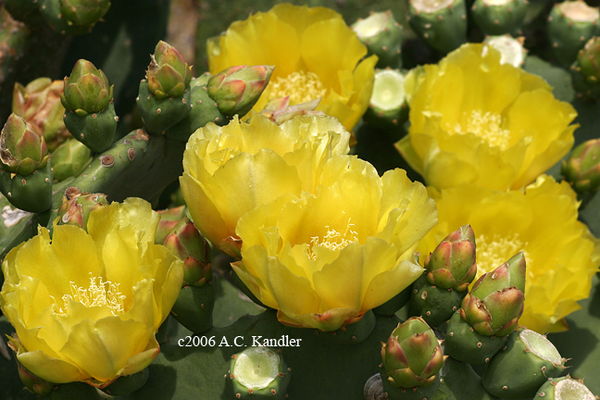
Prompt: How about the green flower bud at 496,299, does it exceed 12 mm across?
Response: yes

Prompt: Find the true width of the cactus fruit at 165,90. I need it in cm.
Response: 2.4 cm wide.

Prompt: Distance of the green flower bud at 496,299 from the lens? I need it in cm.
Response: The camera is 36.8 cm from the green flower bud at 496,299.

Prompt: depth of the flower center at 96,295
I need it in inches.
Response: 15.0 in, roughly.

